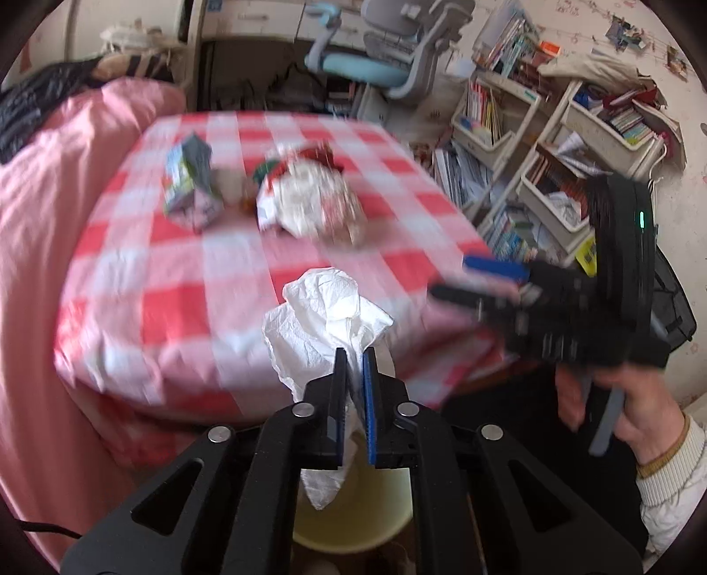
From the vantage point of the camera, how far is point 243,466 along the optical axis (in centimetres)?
6.1

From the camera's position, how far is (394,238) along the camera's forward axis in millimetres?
293

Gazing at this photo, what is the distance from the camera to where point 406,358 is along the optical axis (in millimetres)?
237

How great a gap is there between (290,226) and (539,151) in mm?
740

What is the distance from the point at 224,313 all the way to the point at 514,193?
927mm

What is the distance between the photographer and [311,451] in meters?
0.064

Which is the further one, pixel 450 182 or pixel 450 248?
pixel 450 182

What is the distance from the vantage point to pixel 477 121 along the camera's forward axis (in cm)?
77.6

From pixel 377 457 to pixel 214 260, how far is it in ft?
0.674

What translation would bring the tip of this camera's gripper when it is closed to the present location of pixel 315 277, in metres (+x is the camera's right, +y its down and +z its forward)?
(-0.020, -0.040, 0.023)

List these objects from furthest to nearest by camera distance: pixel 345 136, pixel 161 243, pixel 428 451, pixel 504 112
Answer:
pixel 504 112 > pixel 345 136 > pixel 161 243 > pixel 428 451

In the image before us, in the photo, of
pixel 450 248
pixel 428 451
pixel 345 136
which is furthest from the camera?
pixel 345 136

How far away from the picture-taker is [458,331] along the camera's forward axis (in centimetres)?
24.8

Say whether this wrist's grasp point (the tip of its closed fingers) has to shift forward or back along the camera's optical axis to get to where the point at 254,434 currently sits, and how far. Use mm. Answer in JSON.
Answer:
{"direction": "back", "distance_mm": 60}

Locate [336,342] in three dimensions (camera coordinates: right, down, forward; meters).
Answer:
(-0.008, 0.028, 0.135)

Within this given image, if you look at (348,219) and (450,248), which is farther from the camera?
(450,248)

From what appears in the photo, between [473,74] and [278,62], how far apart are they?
3.655ft

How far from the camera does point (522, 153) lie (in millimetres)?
714

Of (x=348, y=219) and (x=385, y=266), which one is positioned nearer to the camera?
(x=348, y=219)

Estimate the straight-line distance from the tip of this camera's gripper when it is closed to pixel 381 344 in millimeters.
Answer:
16

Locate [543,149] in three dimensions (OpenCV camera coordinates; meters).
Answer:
(0.527, -0.381, 0.541)

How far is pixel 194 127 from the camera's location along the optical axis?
1.171 feet

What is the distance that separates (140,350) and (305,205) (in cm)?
17.3

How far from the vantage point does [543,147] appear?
1.767 ft

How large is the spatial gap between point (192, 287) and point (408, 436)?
0.190 metres

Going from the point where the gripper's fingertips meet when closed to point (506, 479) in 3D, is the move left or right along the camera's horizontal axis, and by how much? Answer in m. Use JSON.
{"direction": "right", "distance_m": 0.037}

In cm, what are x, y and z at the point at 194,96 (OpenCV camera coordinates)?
(-70.1, -84.8, 83.5)
